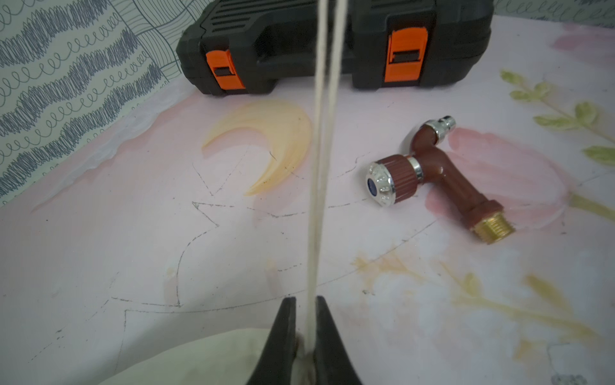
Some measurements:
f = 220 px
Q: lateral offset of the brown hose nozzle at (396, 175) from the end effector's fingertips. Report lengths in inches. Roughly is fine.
right 3
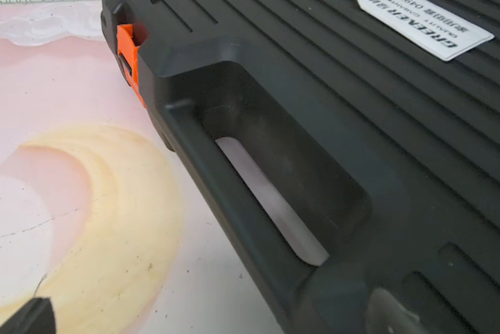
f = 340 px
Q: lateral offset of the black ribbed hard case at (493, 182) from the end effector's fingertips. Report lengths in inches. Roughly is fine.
right 4
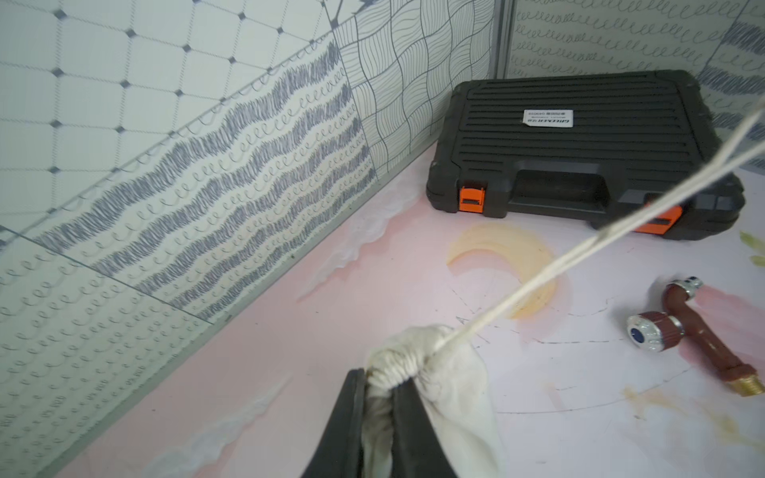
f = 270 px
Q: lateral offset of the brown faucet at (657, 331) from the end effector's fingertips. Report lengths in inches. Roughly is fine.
right 12
